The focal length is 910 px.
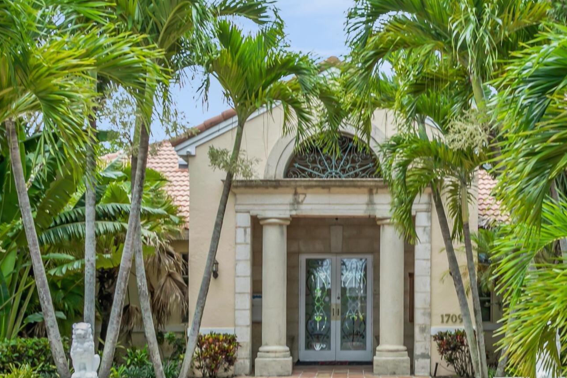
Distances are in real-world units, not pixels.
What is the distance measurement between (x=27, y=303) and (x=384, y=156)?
638 centimetres

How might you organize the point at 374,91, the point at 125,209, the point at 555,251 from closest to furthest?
the point at 555,251 → the point at 374,91 → the point at 125,209

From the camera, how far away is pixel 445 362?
56.8ft

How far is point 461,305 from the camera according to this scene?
45.9 ft

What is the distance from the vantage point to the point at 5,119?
23.0ft

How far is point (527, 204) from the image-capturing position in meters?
6.21

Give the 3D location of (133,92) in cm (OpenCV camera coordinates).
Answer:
(-162, -106, 1042)

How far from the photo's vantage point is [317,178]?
58.3 ft

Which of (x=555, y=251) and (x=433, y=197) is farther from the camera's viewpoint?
(x=433, y=197)

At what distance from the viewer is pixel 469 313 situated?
14.3 metres

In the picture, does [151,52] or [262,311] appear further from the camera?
[262,311]

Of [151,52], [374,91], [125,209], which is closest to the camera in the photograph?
[151,52]

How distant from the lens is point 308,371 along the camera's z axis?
18.4m

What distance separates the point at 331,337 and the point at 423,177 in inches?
302

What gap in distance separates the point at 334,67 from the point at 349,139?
6.54ft

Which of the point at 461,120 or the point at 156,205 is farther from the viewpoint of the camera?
the point at 156,205

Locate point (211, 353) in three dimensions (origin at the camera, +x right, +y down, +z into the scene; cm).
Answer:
(-131, 307, 1741)

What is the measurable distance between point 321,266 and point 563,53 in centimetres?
1469

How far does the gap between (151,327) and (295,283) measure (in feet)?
19.9

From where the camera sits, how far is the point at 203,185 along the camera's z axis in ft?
59.0

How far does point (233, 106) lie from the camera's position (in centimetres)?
1450

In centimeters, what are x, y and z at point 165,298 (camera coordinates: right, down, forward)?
(-226, 212, 1831)

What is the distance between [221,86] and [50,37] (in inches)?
248
